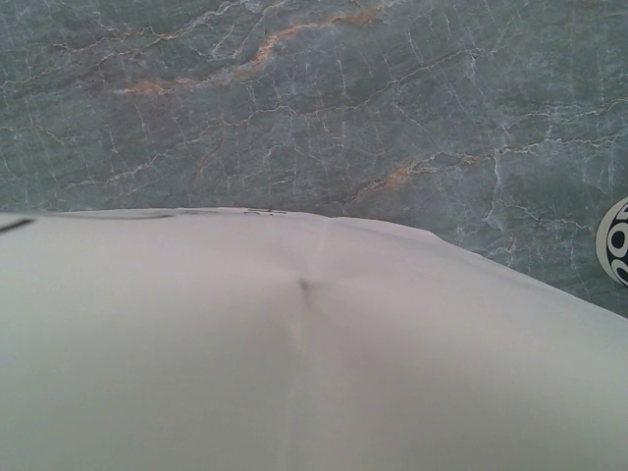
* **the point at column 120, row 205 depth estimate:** 24.6 centimeters
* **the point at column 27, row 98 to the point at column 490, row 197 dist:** 30.0 centimeters
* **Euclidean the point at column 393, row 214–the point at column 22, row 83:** 25.1 centimeters
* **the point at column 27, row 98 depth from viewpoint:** 24.3 centimeters
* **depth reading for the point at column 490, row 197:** 23.8 centimeters
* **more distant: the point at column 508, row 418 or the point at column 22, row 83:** the point at column 22, row 83
